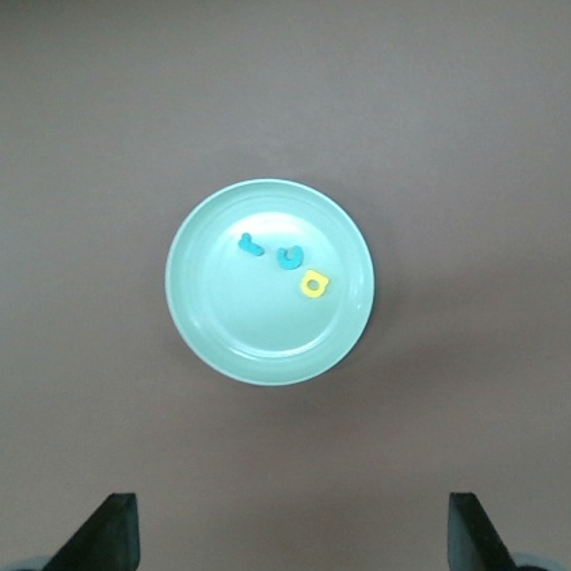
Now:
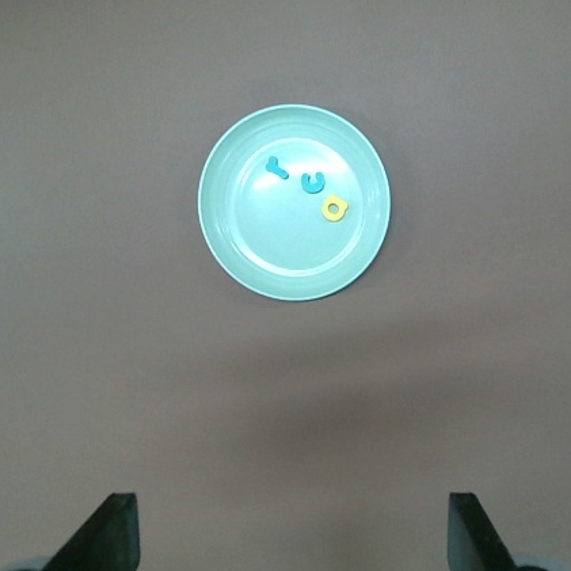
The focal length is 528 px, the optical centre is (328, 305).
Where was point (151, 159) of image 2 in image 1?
[115, 239]
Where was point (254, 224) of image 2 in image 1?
[229, 304]
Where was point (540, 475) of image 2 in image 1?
[547, 549]
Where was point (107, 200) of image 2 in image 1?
[71, 283]
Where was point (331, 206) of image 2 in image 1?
[311, 283]
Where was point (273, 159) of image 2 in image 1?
[246, 235]
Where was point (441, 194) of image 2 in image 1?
[428, 263]
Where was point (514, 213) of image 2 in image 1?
[507, 279]
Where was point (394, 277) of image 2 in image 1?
[381, 352]
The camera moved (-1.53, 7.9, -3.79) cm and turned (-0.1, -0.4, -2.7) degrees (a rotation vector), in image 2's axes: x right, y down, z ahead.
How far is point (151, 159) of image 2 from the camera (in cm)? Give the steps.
Same point in image 1: (115, 239)
Lens distortion: small
Without the rotation = (115, 239) rotated by (0.1, 0.4, 2.7) degrees = (123, 228)
Parallax in y = 228 - 159 = 69 px
Pixels from centre = 228 - 305 = -77 px
Depth = (focal length × move down - pixels from centre × move ahead) / parallax = (528 × 7.9 - (-77) × (-3.79)) / 69 = (4171.2 - 291.83) / 69 = 3879.37 / 69 = 56.2 cm
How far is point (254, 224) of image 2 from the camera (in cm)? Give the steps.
Same point in image 1: (229, 304)
Lens distortion: small
Without the rotation = (229, 304) rotated by (0.1, 0.4, 2.7) degrees = (233, 299)
Parallax in y = 299 - 224 = 75 px
Pixels from centre = 299 - 305 = -6 px
Depth = (focal length × move down - pixels from centre × move ahead) / parallax = (528 × 7.9 - (-6) × (-3.79)) / 75 = (4171.2 - 22.74) / 75 = 4148.46 / 75 = 55.3 cm
